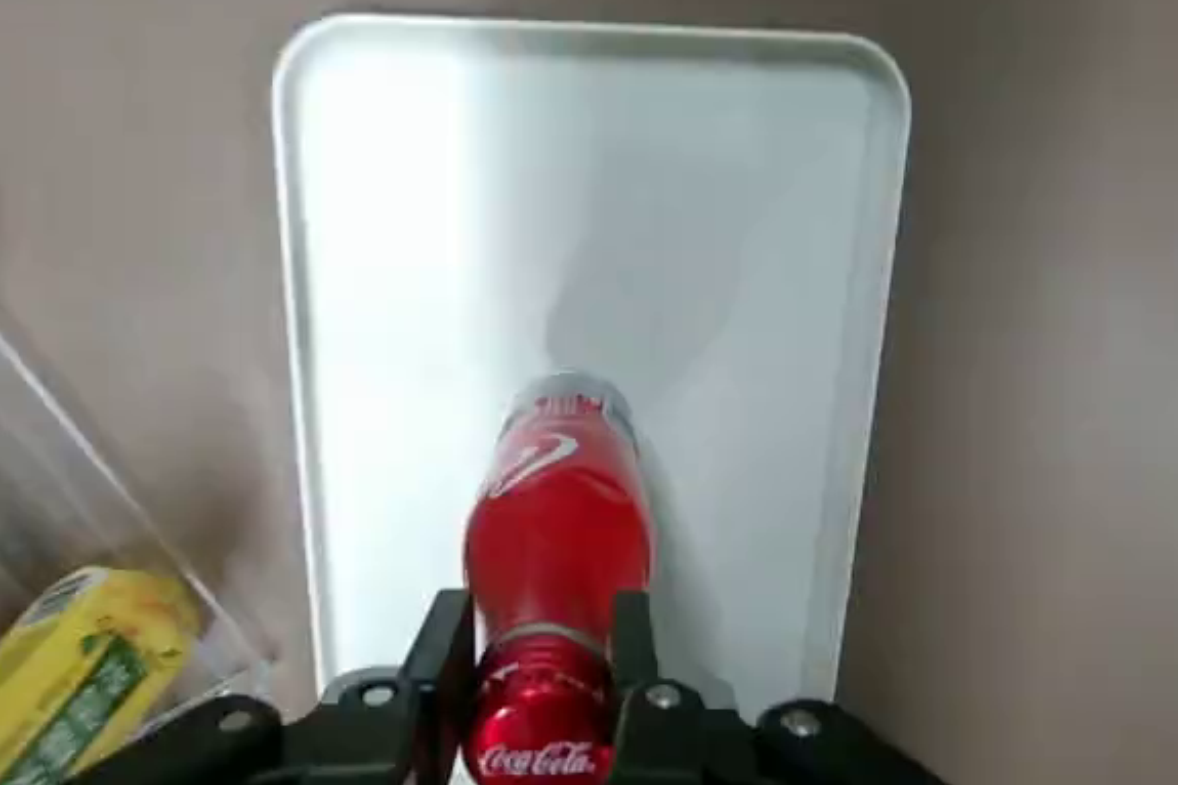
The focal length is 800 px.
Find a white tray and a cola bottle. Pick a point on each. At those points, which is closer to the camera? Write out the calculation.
White tray: pixel (748, 283), depth: about 37.2 cm
Cola bottle: pixel (558, 499), depth: about 20.6 cm
Comparison: 20.6 < 37.2
Answer: cola bottle
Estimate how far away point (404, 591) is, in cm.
40.4
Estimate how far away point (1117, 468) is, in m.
0.409
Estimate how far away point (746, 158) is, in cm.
35.7
